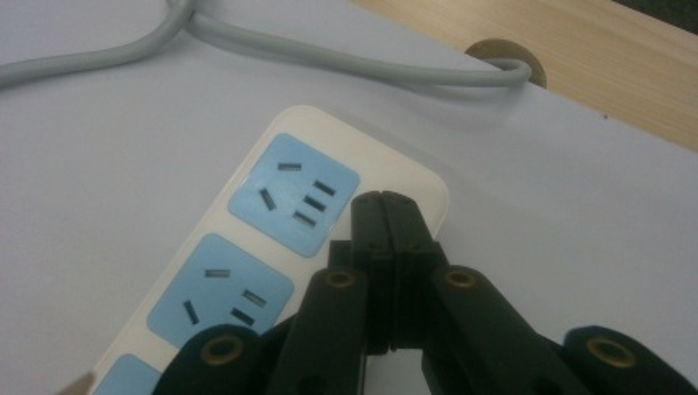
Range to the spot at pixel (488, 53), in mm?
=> The camera is 203 mm from the spot at pixel (488, 53).
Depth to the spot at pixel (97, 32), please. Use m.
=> It's roughly 0.171 m from the lens.
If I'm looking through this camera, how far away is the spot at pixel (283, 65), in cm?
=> The camera is 17.0 cm from the spot at pixel (283, 65).
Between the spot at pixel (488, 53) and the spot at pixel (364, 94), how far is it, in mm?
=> I get 88 mm.
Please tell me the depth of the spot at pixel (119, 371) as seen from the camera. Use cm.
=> I'd say 10.4 cm.
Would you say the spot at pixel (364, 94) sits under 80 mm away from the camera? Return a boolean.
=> false
